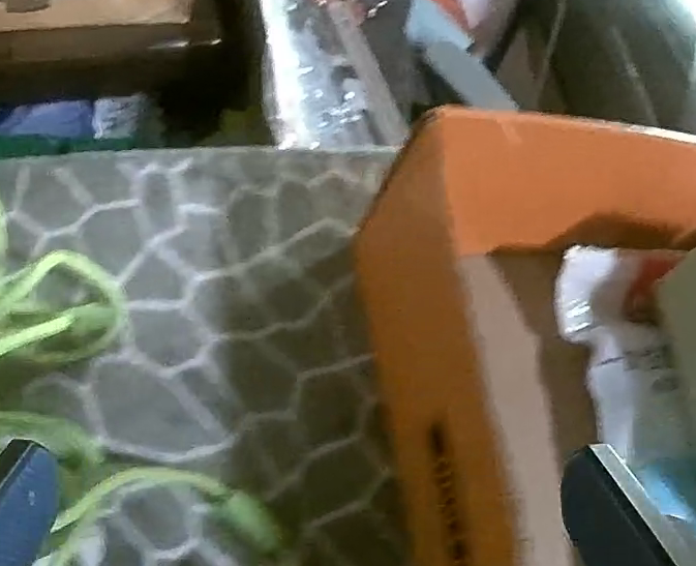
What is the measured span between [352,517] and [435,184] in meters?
0.133

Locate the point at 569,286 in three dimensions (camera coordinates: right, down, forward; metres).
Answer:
(0.105, 0.002, 0.291)

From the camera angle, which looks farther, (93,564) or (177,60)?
(177,60)

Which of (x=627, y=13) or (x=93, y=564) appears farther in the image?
(x=627, y=13)

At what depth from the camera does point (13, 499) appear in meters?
0.087

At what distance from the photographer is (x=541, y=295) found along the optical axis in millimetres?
317

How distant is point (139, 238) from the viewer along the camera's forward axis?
0.268 metres

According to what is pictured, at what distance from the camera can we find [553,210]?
29.5 centimetres

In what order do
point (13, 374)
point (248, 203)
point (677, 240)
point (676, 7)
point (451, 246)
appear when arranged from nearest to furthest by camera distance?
point (451, 246) → point (13, 374) → point (248, 203) → point (677, 240) → point (676, 7)

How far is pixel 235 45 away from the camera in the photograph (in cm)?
59.9

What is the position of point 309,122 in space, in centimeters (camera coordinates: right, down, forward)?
(-3.1, -13.5, 52.7)

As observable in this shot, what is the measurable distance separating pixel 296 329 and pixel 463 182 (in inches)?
3.70

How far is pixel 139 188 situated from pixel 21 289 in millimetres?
74

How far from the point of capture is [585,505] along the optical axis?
0.100 meters

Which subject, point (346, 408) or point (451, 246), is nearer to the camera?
point (451, 246)

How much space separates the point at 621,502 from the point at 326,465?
173 mm

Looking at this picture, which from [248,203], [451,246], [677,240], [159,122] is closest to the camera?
[451,246]

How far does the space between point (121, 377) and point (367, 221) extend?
0.403 feet

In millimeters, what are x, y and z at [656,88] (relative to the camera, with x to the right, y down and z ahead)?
(307, -189, 560)

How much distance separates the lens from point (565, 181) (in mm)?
275

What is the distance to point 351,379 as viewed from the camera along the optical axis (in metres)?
0.270

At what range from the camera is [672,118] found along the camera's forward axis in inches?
21.21

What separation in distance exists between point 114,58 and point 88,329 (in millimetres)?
405
